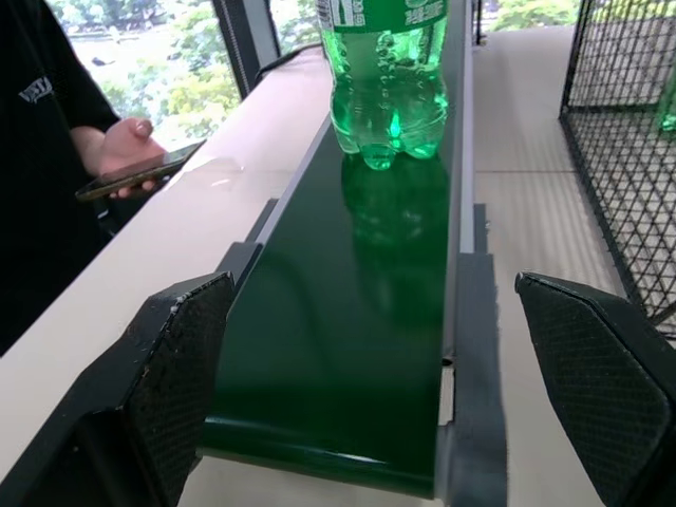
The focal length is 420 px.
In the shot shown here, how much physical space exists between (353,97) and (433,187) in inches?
2.33

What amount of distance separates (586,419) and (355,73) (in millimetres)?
174

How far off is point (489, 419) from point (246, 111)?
53.0 cm

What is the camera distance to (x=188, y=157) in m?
0.483

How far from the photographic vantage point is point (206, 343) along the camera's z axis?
0.264ft

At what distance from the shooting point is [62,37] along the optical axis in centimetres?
60.6

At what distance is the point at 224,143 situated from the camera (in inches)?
19.40

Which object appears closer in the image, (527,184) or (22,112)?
(527,184)

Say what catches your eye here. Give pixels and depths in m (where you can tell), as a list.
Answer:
- phone (133, 180): 0.500 m
- black sleeve (87, 93)

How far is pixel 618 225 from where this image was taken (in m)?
0.267

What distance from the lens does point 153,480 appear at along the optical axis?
2.39 inches

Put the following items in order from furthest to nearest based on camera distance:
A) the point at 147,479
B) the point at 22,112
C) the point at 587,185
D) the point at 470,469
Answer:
the point at 22,112 > the point at 587,185 > the point at 470,469 > the point at 147,479

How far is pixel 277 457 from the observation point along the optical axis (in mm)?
117

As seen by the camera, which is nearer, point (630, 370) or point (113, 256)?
point (630, 370)

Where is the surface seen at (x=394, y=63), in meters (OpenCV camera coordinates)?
(0.026, -0.088, 0.190)

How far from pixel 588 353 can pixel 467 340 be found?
0.054 meters

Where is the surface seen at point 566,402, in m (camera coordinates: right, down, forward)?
(0.043, 0.028, 0.079)

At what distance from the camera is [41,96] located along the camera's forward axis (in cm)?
53.8
